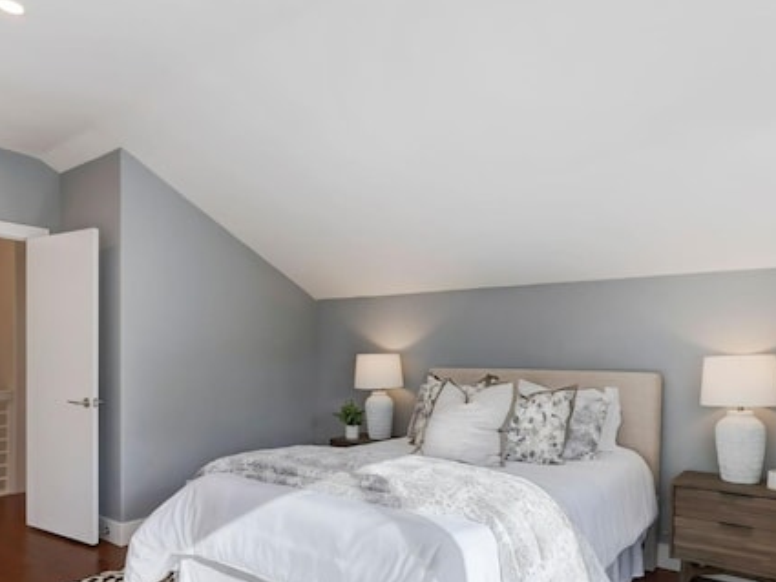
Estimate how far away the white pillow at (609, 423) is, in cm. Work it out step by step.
Endpoints: (613, 386), (609, 451)
Physical size ≈ 39.1 cm
Size in the image = √((613 − 609)² + (451 − 386)²) = 65 px
Focal length ≈ 580 px
Depth = focal length × physical size / size in the image = 580 × 39.1 / 65 = 348.9 cm
